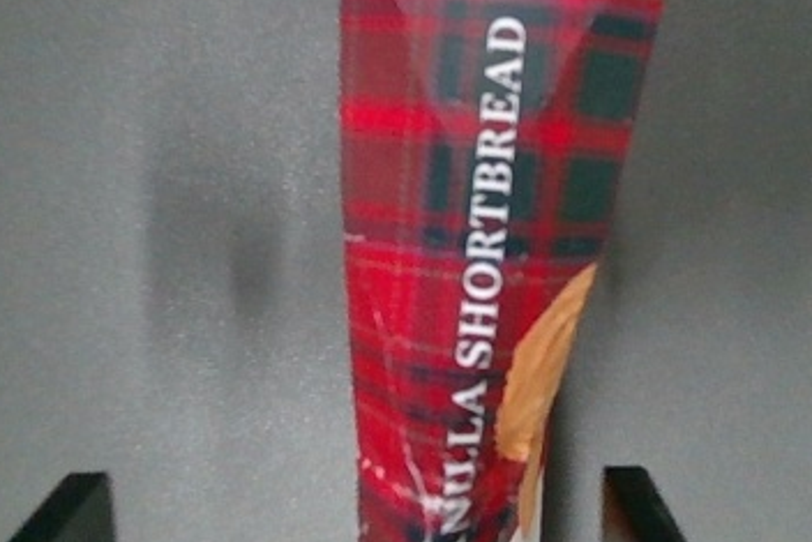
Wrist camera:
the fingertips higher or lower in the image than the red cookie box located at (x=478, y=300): lower
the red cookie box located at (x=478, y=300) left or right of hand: right
